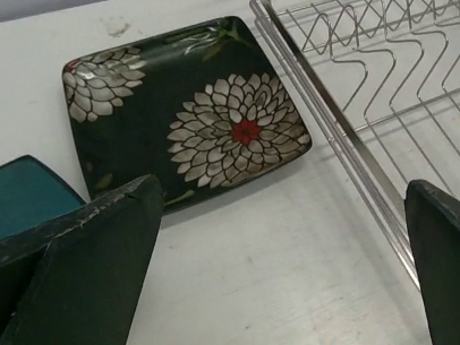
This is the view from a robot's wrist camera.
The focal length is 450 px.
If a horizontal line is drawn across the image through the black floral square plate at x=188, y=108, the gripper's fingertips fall below it.
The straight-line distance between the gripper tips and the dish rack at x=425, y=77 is 37.2 cm.
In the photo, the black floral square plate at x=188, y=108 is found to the left of the gripper.
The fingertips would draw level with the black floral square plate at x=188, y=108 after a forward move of 21.5 cm.
